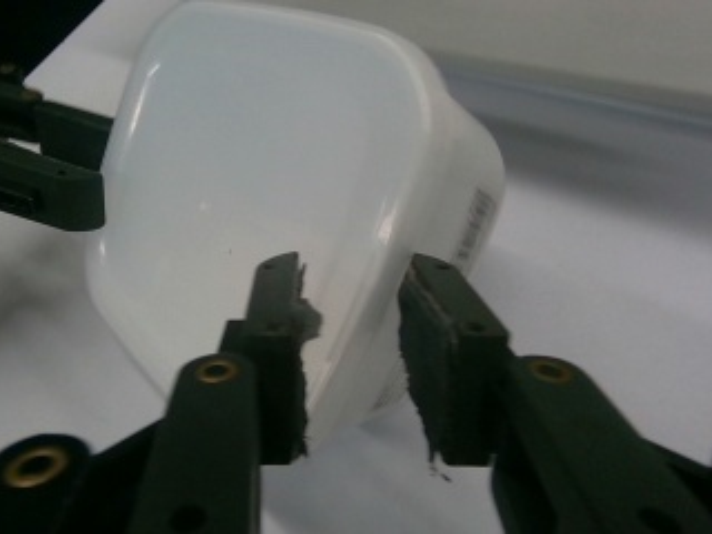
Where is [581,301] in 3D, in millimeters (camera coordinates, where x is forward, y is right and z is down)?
(168, 75, 12)

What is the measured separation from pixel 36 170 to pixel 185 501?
0.462ft

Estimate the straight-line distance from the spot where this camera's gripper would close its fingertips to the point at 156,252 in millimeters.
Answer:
88

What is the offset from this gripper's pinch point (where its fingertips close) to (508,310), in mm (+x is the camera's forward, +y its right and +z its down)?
(61, 54, 9)

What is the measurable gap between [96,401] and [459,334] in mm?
200

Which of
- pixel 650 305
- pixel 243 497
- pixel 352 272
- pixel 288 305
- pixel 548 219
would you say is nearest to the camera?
pixel 243 497

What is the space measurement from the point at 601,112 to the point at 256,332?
0.182 meters

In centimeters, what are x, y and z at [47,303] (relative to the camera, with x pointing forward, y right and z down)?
(25.4, -17.2, 2.1)

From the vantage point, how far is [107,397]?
212 mm

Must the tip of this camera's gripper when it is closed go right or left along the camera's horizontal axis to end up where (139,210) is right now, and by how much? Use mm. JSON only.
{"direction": "left", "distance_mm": 77}

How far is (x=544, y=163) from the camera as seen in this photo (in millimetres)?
197

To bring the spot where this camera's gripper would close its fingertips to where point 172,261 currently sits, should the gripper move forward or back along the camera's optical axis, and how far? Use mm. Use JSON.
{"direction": "forward", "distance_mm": 51}

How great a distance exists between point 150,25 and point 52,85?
98mm

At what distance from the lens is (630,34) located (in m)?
0.193

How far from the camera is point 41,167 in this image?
5.75 inches

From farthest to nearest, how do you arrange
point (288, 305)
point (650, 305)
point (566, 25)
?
point (566, 25) → point (650, 305) → point (288, 305)

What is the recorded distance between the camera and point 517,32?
21.4 centimetres

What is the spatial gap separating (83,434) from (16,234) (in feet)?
0.537

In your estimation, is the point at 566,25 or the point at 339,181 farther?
the point at 566,25

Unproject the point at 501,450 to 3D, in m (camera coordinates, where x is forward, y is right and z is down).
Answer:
(0.073, 0.021, 0.027)

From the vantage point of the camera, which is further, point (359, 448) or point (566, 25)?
point (566, 25)

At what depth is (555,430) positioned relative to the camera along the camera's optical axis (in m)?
0.059

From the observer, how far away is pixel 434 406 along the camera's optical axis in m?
0.080

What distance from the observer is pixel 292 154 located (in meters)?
0.124

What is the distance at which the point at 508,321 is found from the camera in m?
0.172

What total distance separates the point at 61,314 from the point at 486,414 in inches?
9.73

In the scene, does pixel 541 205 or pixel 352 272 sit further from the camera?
pixel 541 205
